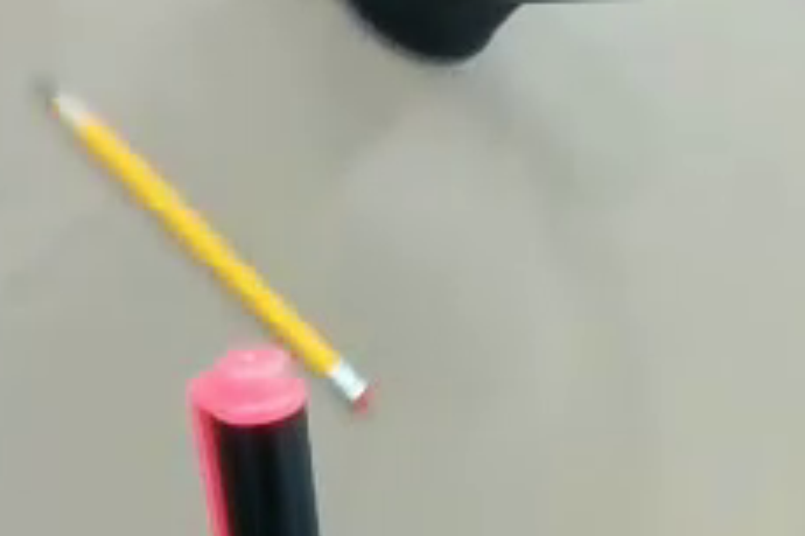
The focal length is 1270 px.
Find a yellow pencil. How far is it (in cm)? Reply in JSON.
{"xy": [110, 148], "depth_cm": 42.9}
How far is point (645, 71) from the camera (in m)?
0.555
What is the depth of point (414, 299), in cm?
46.7
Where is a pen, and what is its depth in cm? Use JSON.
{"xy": [250, 397], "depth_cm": 13.0}
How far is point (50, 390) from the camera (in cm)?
40.1
